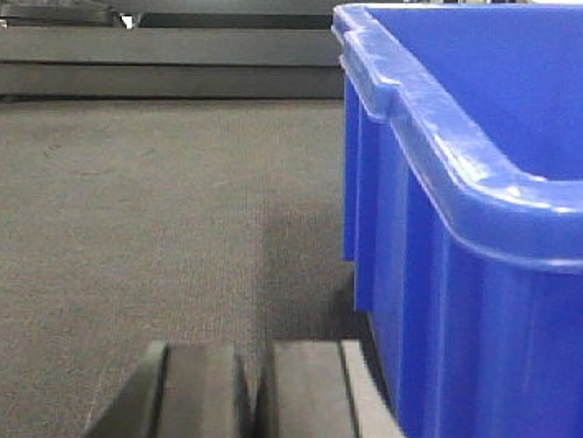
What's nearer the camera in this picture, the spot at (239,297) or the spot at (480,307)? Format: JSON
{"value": "spot at (480,307)"}
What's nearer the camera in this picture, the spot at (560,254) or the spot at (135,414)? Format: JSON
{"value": "spot at (135,414)"}
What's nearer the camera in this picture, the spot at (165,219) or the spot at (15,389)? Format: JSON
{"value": "spot at (15,389)"}
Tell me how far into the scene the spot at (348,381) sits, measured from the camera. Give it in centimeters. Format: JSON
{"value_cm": 9.8}
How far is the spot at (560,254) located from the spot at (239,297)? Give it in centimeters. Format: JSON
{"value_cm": 33.2}
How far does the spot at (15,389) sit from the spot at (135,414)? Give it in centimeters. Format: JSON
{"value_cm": 34.6}
